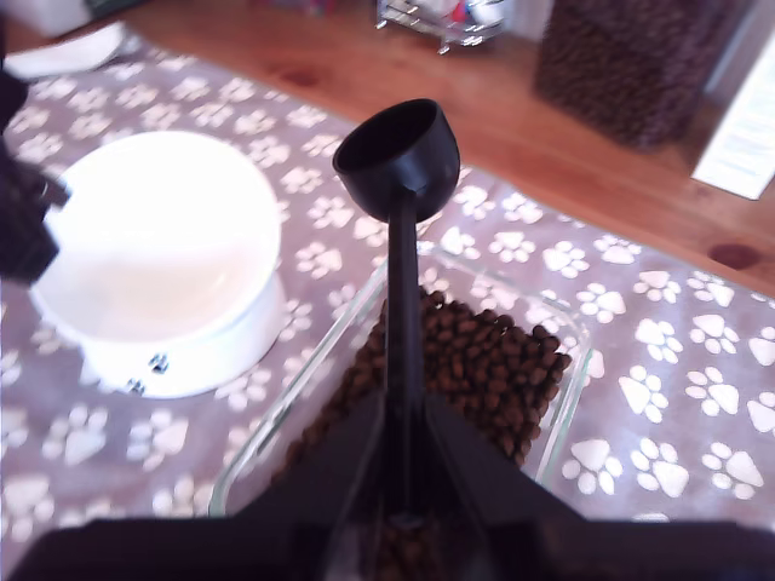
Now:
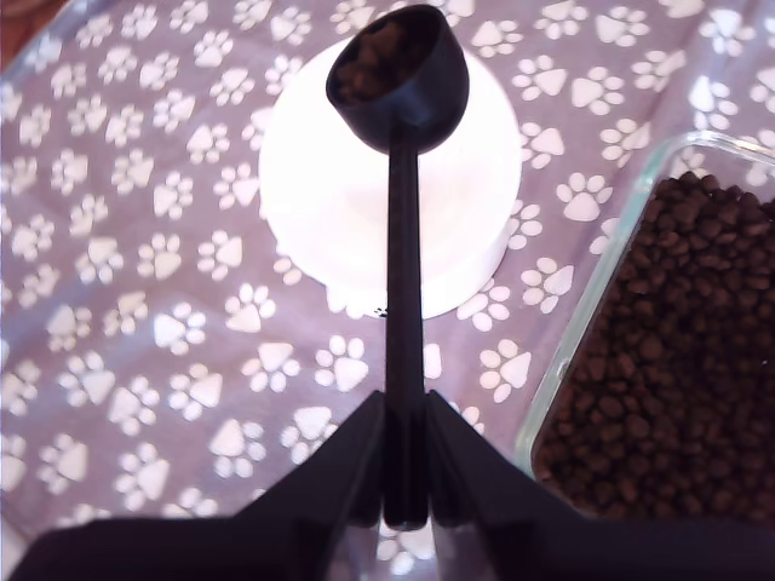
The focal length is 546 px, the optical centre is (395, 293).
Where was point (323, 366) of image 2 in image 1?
[56, 437]
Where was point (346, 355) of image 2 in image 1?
[85, 427]
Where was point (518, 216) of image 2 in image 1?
[293, 313]
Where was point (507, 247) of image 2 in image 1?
[277, 338]
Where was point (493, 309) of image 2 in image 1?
[251, 390]
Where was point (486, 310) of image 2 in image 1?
[244, 391]
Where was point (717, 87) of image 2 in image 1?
[465, 238]
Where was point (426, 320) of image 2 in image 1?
[183, 398]
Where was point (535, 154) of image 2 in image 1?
[316, 267]
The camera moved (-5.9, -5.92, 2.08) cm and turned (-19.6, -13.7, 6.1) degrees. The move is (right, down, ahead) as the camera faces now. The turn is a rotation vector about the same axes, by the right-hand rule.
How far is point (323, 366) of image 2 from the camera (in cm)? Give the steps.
Same point in image 1: (56, 437)
Lens distortion: small
With the camera's turn undone = (56, 437) rotated by (19.6, 13.7, -6.1) degrees = (230, 266)
Shift in y = 266 - 366 = -100 px
Pixels from centre = 266 - 293 = -27 px
Depth = (focal length · move down - pixels from centre · move ahead) / shift = (546 · (-5.92) - (-27) · 2.08) / (-100) = (-3232.32 - (-56.16)) / (-100) = -3176.16 / (-100) = 31.8 cm
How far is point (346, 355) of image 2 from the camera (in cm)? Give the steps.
Same point in image 1: (85, 427)
Lens distortion: small
With the camera's turn undone = (85, 427) rotated by (19.6, 13.7, -6.1) degrees = (251, 255)
Shift in y = 255 - 355 = -100 px
Pixels from centre = 255 - 293 = -38 px
Depth = (focal length · move down - pixels from centre · move ahead) / shift = (546 · (-5.92) - (-38) · 2.08) / (-100) = (-3232.32 - (-79.04)) / (-100) = -3153.28 / (-100) = 31.5 cm
